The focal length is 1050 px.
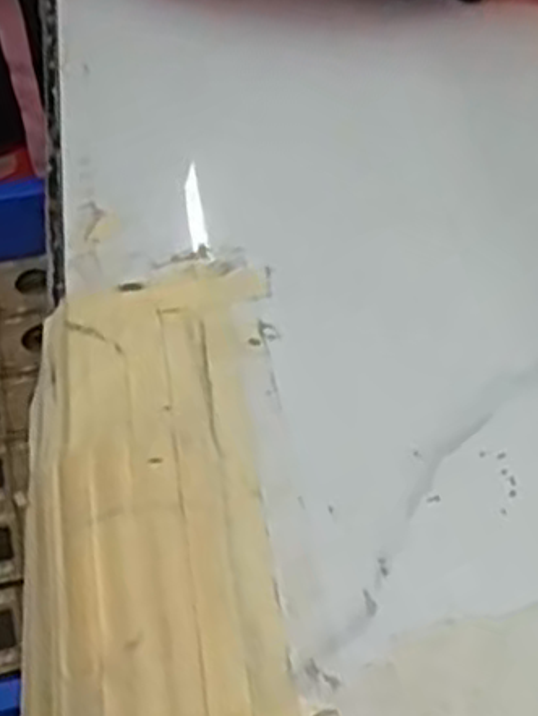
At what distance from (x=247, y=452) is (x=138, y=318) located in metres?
0.074

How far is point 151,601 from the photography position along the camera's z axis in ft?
0.977

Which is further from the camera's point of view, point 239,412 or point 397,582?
point 239,412

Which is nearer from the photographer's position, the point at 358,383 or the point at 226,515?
the point at 226,515

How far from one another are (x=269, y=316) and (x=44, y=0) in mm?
249

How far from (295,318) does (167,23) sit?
199 mm

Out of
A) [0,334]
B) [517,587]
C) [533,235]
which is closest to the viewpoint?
[517,587]

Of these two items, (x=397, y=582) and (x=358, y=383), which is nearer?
(x=397, y=582)

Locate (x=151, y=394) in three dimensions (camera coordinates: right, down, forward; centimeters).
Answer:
(-3.9, 1.3, 35.2)

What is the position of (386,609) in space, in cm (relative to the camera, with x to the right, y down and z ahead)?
(3.4, 7.4, 30.1)

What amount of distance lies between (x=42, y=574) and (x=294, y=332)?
0.126 metres

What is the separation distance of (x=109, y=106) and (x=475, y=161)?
159mm

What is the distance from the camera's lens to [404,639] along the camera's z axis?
11.56 inches

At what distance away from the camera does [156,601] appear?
29.8 cm

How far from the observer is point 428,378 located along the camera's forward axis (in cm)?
36.4

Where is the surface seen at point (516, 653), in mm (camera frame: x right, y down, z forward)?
(70, 83, 288)

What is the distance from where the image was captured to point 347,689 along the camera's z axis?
0.933 feet

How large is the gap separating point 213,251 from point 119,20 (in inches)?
6.65

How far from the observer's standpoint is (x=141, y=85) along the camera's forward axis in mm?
483

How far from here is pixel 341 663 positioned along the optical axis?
0.290 meters

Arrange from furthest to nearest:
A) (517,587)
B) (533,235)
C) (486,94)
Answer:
1. (486,94)
2. (533,235)
3. (517,587)

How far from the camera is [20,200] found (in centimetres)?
68.8

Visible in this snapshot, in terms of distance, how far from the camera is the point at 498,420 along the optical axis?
346mm
